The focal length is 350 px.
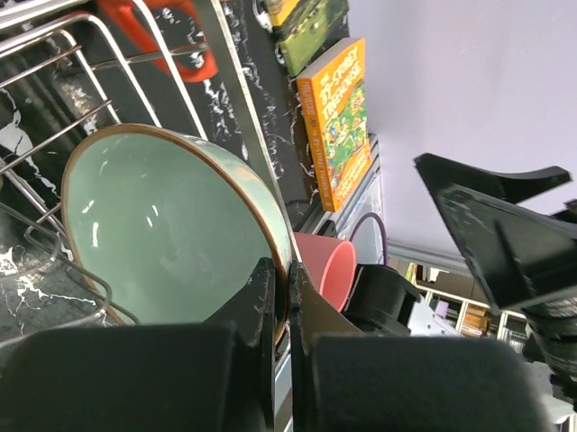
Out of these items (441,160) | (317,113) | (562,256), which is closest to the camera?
(562,256)

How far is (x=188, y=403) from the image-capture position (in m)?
0.030

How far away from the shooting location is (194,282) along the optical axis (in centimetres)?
17.9

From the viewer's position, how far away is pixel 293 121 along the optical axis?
1.342 feet

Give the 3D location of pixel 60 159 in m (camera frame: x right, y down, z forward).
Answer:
(-0.136, -0.035, 0.206)

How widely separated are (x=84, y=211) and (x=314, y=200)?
1.154 feet

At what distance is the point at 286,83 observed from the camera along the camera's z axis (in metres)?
0.382

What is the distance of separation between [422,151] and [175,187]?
0.547m

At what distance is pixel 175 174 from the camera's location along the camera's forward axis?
6.30 inches

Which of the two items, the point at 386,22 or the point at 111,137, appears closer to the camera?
the point at 111,137

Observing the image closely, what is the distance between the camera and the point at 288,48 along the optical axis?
358 mm

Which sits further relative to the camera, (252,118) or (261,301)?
(252,118)

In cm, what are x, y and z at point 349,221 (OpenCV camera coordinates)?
(10.1, 0.4, 59.5)

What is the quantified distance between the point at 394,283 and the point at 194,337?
415 mm

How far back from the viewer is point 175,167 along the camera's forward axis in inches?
6.21

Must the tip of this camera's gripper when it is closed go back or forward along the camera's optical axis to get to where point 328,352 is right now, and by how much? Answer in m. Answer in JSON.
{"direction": "back", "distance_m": 0.114}

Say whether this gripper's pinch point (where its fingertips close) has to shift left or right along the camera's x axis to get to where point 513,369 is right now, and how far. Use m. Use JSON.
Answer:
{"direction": "right", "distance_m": 0.022}

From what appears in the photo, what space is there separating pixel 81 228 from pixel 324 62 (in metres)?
0.333

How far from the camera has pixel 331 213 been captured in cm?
53.5

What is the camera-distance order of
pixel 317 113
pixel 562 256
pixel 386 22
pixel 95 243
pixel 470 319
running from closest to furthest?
pixel 95 243
pixel 562 256
pixel 317 113
pixel 386 22
pixel 470 319

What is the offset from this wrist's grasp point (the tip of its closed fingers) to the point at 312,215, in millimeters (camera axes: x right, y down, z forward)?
(34, -25, 346)

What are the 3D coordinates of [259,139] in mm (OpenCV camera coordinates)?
(-16, -41, 183)

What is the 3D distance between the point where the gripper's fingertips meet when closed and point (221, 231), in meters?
0.037

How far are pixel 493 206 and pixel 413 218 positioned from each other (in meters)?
0.555

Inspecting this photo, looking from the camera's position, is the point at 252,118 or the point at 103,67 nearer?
the point at 252,118

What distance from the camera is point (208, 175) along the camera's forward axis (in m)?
0.154

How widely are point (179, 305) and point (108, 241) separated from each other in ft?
0.157
